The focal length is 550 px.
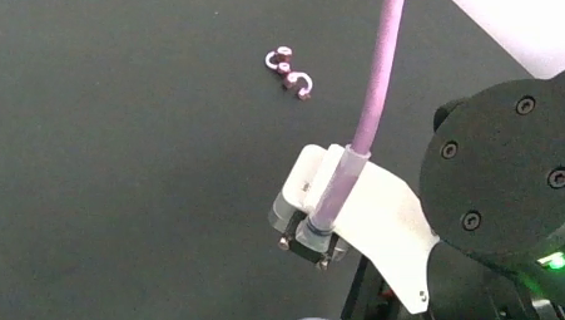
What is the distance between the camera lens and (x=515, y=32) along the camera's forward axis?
77.9 centimetres

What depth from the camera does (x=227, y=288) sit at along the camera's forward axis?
36.9cm

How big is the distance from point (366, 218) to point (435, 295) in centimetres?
4.2

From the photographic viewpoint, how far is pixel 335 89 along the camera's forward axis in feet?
1.799

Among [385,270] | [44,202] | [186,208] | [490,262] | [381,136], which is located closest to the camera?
[490,262]

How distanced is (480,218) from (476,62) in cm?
58.3

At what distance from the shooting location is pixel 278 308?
374mm

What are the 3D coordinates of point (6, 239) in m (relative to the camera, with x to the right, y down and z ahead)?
(-0.170, 0.049, 0.329)

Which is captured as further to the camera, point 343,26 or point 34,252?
point 343,26

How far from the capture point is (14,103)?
15.33 inches

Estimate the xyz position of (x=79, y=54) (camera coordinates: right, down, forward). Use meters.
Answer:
(-0.170, -0.088, 0.443)

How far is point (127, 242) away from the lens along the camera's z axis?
359mm

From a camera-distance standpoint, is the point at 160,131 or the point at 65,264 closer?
the point at 65,264

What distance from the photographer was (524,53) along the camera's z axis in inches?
30.69

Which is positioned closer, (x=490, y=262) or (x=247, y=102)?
(x=490, y=262)

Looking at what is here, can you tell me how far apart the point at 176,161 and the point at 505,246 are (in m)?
0.299

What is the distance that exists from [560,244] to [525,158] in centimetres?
2.5

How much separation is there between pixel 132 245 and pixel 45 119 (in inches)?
4.65

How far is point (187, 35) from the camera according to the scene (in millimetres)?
512

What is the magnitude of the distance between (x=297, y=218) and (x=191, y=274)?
0.489 feet

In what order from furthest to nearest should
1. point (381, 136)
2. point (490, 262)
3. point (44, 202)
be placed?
point (381, 136)
point (44, 202)
point (490, 262)

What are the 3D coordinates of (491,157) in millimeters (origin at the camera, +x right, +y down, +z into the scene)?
(62, -1, 165)

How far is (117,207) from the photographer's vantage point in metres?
0.372
